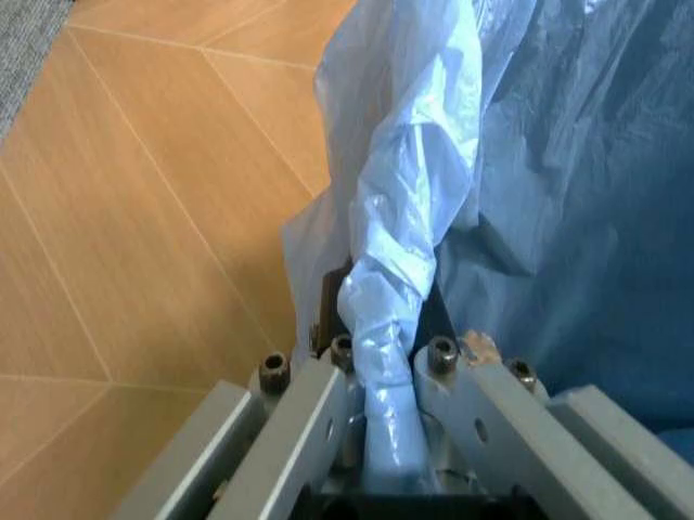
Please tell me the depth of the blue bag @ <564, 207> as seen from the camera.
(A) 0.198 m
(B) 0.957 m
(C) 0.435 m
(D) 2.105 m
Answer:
A
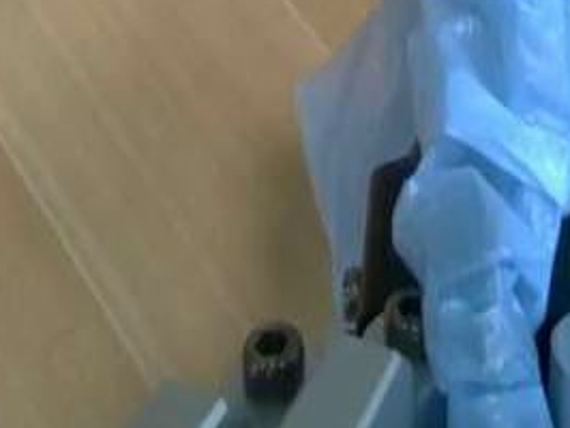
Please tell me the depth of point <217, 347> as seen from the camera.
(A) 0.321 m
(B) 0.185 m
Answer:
A
